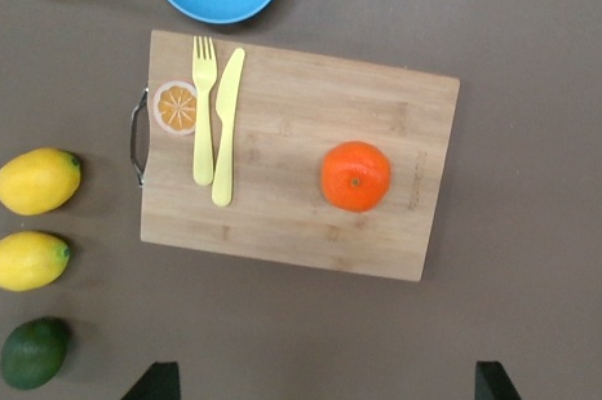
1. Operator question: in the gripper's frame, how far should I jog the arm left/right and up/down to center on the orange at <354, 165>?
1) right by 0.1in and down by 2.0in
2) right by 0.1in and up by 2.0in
2
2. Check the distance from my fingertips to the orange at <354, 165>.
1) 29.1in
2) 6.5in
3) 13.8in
3
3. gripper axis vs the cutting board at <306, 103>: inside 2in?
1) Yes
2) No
2
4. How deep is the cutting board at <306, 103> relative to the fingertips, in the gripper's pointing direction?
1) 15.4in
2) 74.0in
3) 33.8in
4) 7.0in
1
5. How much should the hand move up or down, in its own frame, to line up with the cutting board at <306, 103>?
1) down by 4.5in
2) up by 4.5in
2
